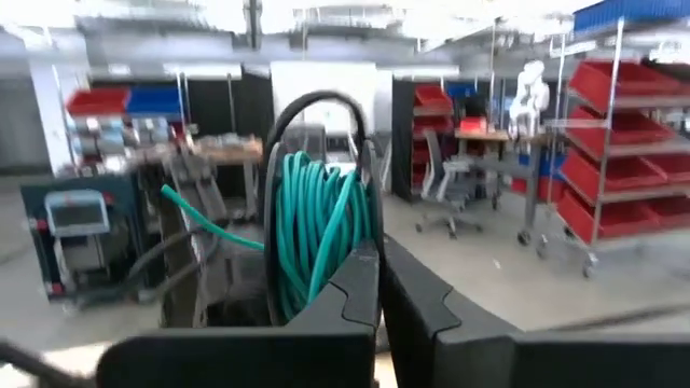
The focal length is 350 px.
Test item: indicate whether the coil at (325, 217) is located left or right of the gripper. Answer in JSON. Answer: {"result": "left"}
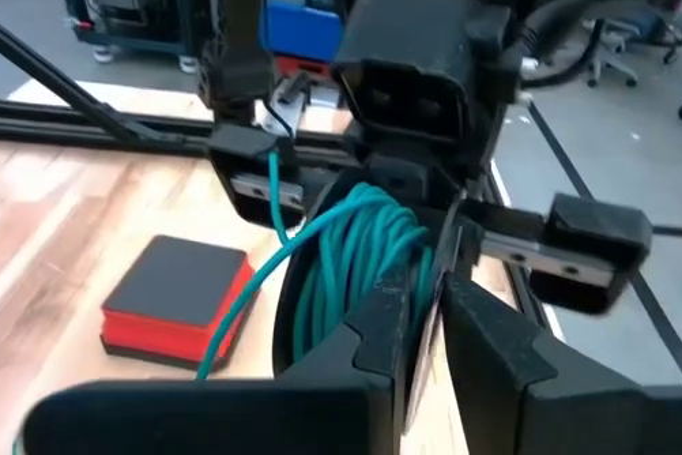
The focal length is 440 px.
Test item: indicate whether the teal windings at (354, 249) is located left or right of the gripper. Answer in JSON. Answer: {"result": "left"}
